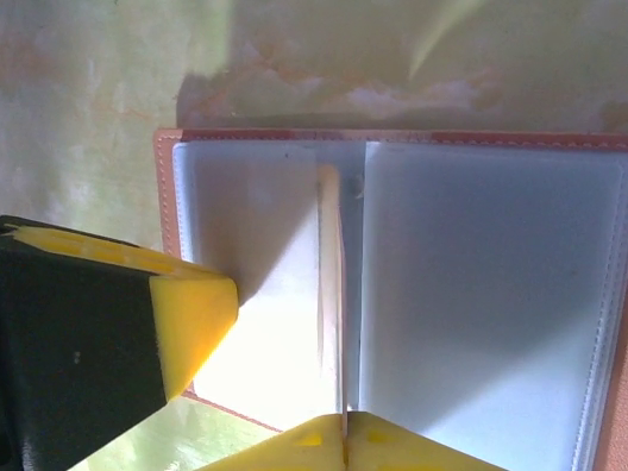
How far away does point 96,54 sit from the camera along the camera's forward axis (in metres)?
0.186

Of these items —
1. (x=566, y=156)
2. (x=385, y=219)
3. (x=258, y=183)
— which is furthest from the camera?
(x=258, y=183)

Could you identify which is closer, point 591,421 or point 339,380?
point 591,421

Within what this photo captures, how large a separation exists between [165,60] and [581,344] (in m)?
0.155

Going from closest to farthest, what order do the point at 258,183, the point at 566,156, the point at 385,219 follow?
the point at 566,156, the point at 385,219, the point at 258,183

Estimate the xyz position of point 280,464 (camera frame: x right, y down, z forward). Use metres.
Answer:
(-0.005, 0.035, 0.070)

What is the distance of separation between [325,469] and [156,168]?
0.141m

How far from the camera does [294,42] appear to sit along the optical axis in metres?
0.137

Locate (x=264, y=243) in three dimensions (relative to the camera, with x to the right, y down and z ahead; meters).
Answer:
(-0.015, 0.002, 0.142)

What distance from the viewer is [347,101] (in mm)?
131

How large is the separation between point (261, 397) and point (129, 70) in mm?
130

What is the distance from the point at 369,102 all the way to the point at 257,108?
0.039 meters

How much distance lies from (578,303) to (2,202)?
27.1 centimetres

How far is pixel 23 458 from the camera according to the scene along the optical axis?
0.108 meters

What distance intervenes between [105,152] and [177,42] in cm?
6.0

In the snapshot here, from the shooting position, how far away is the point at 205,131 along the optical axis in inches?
6.35

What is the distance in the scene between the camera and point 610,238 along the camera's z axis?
0.092 metres

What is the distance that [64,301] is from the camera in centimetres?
10.6

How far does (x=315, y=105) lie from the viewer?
0.448 ft

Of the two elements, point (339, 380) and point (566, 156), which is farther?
point (339, 380)

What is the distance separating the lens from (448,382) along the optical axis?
11.4 centimetres

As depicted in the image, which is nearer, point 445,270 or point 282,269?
point 445,270

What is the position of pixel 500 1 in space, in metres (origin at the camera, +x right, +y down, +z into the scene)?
(0.043, -0.053, 0.105)
